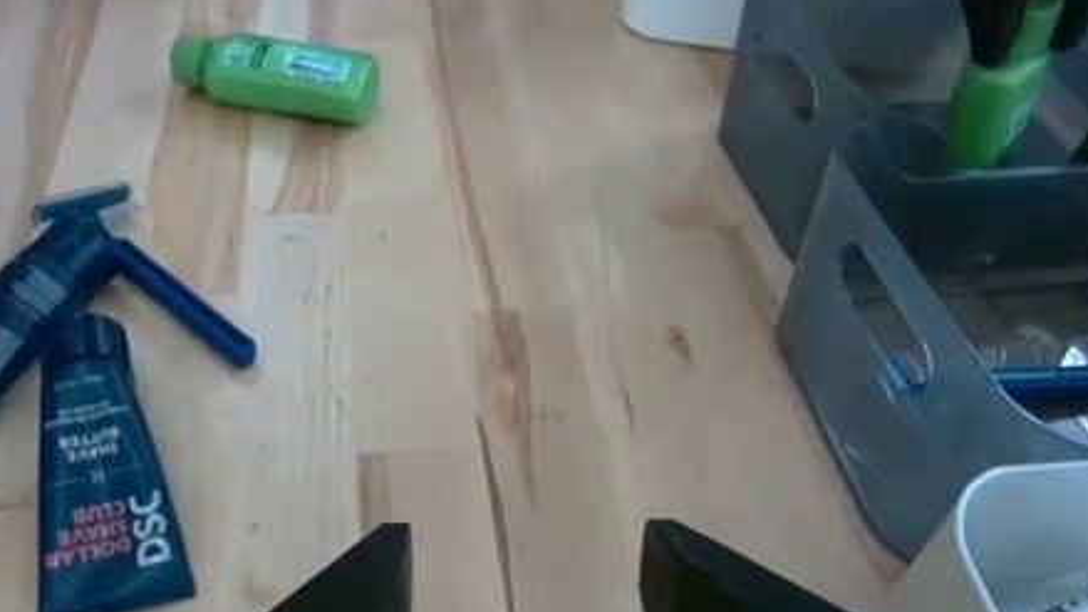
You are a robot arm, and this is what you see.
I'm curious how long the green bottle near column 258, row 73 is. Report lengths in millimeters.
About 102 mm
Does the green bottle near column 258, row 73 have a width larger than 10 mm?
Yes
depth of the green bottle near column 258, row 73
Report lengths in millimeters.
About 377 mm
